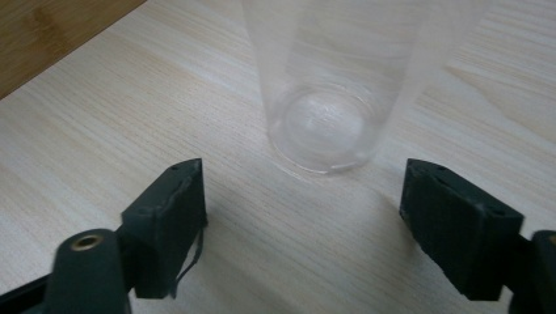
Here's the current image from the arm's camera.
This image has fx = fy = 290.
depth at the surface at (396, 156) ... 0.115 metres
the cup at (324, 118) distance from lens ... 0.123 metres
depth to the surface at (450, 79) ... 0.133 metres
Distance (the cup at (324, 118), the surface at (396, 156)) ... 0.033 metres
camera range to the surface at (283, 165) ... 0.113 metres
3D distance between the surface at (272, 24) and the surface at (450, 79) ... 0.096 metres
